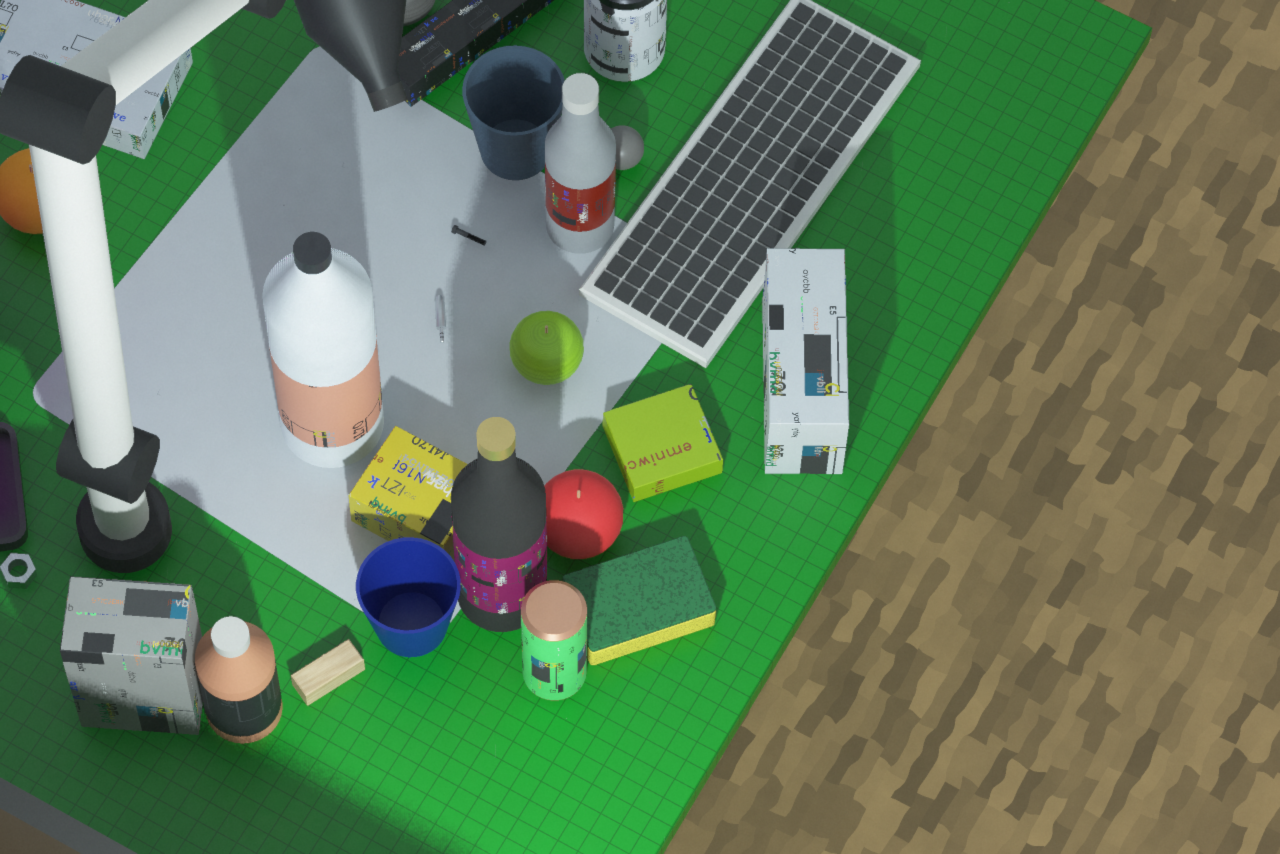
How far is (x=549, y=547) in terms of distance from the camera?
11.415 feet

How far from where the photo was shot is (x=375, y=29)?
11.165 feet

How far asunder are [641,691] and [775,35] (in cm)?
63.4

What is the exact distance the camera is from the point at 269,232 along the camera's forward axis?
363.8cm

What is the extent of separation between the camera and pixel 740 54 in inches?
146.61

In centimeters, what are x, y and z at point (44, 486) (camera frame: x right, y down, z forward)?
(-50.3, 5.0, 352.9)

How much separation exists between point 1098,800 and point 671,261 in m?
0.934

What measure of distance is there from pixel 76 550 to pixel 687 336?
55.0cm

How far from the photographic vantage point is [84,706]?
11.132ft

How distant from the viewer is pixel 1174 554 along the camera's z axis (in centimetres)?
437.3

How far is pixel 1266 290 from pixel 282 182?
1307 millimetres

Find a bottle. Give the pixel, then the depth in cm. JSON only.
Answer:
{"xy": [238, 680], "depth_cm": 332.7}

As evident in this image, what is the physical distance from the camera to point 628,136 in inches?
143.37

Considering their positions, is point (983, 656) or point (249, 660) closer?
point (249, 660)

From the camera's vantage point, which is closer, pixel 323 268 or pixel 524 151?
pixel 323 268

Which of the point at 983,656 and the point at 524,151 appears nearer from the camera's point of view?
the point at 524,151

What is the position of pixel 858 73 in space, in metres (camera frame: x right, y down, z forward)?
(0.193, -0.313, 3.697)

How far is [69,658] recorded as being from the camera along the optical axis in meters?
3.302
